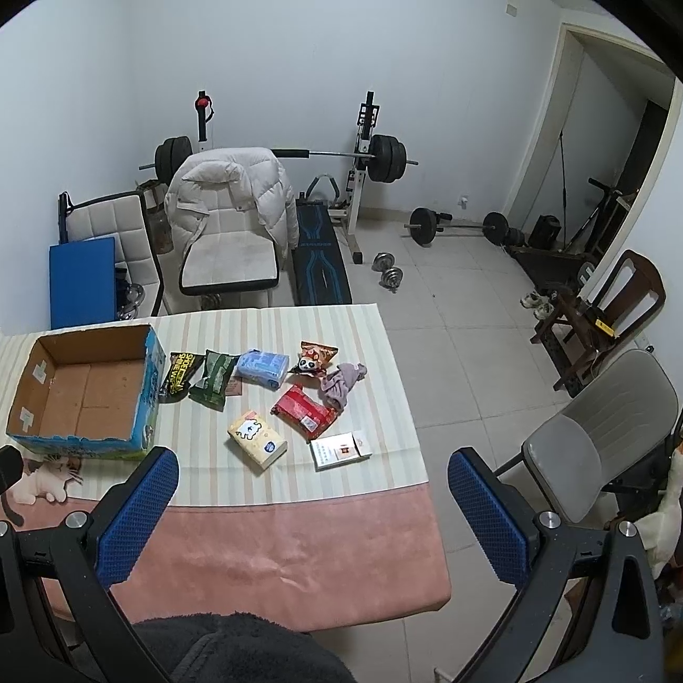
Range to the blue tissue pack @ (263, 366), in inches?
approx. 26.3 in
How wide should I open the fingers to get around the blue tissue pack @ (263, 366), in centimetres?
approx. 7.3 cm
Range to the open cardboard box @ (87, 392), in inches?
approx. 24.4 in
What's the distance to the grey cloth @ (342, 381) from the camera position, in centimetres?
approx. 65.0 cm
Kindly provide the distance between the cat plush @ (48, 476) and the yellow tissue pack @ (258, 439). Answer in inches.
approx. 19.8 in
